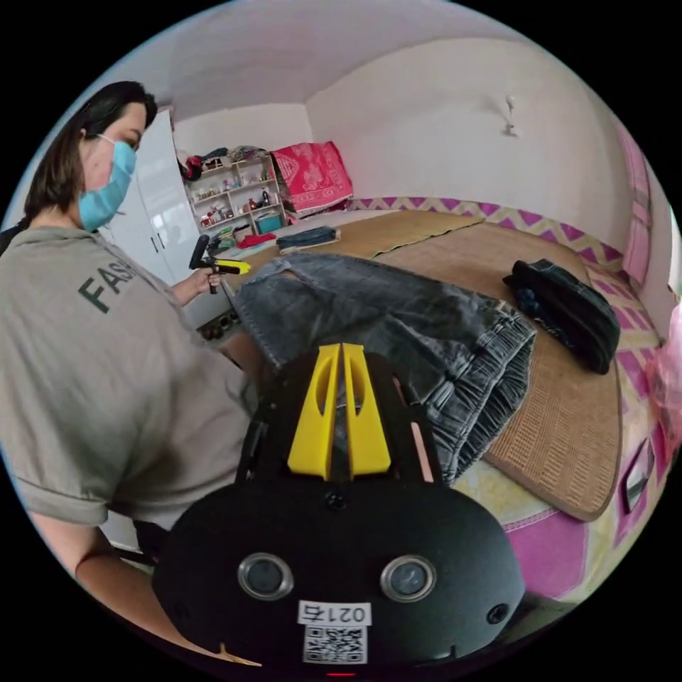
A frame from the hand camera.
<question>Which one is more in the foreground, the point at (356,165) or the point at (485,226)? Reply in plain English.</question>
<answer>the point at (485,226)</answer>
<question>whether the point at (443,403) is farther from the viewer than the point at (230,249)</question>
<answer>No</answer>
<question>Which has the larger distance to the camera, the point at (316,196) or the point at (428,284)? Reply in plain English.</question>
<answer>Probably the point at (316,196).</answer>
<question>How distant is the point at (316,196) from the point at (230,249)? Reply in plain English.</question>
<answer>I'd say 1.53 metres.</answer>
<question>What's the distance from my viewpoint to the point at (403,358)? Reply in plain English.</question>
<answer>The camera is 0.40 metres from the point at (403,358).</answer>
